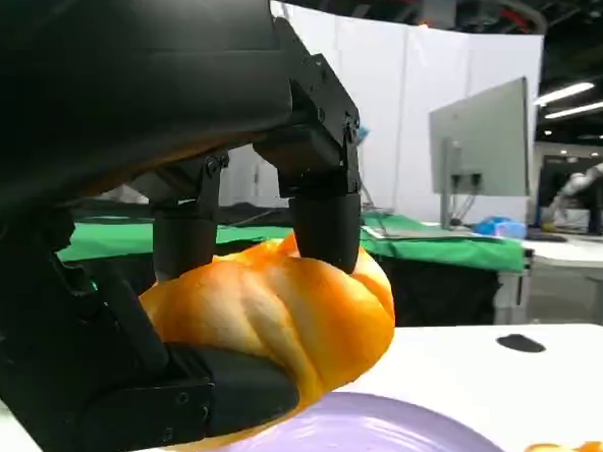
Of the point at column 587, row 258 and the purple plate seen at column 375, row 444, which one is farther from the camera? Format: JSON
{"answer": "point at column 587, row 258"}

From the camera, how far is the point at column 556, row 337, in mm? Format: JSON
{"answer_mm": 568}

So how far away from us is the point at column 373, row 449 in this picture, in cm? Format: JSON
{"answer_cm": 28.2}

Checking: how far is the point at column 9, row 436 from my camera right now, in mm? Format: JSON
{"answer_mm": 288}

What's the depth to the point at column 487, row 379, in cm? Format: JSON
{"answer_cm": 42.3}

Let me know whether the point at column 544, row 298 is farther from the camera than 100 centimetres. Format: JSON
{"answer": true}

